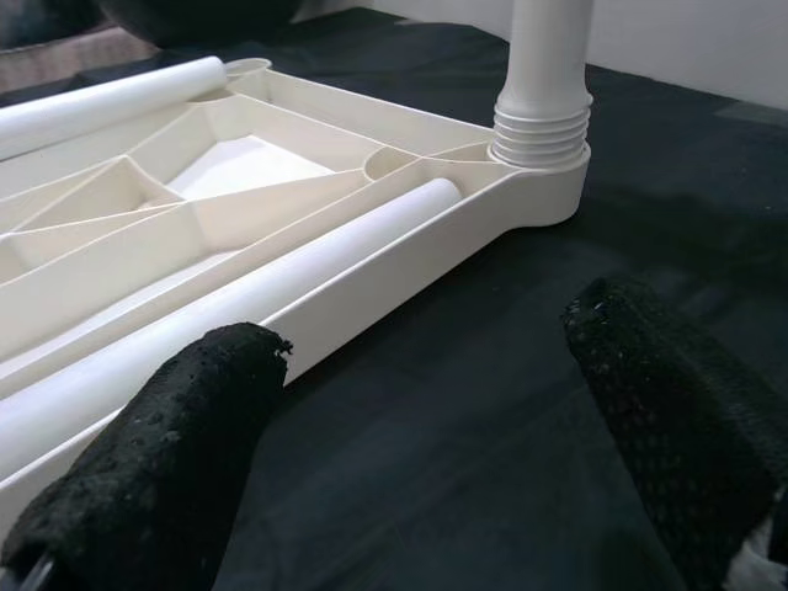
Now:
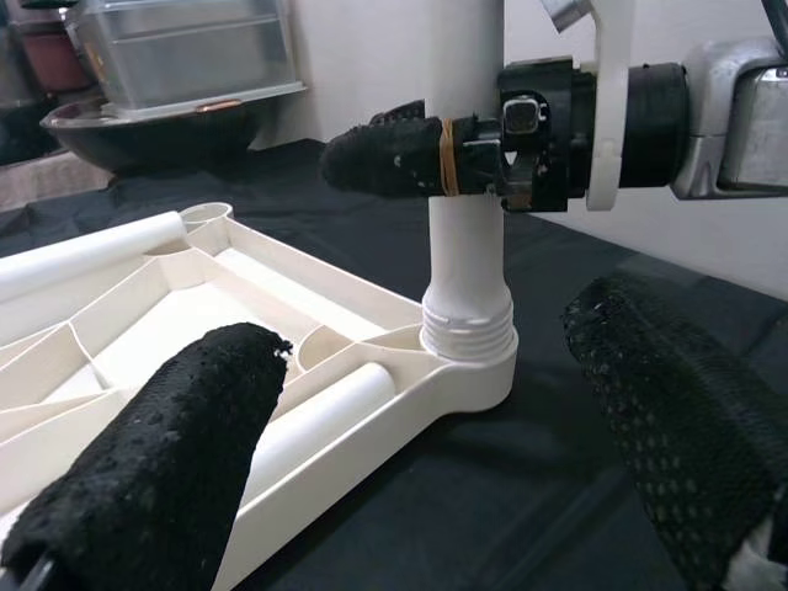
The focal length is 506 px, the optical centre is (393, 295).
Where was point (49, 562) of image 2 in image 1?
on the gripper
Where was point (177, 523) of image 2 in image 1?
on the gripper
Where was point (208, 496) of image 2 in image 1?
on the gripper
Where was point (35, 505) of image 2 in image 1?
on the gripper
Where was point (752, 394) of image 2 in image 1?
on the gripper
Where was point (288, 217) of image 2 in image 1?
[344, 72]
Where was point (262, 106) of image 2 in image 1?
out of view
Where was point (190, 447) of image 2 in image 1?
on the gripper
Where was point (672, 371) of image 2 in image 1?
on the gripper
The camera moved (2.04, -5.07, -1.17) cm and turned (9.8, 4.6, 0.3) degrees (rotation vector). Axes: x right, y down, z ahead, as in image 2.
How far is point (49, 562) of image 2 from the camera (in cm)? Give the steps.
In image 1: it moves with the camera, so can't triangulate
Depth ≈ 5.3 cm
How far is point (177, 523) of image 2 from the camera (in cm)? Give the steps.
In image 1: it moves with the camera, so can't triangulate
Depth ≈ 6.2 cm
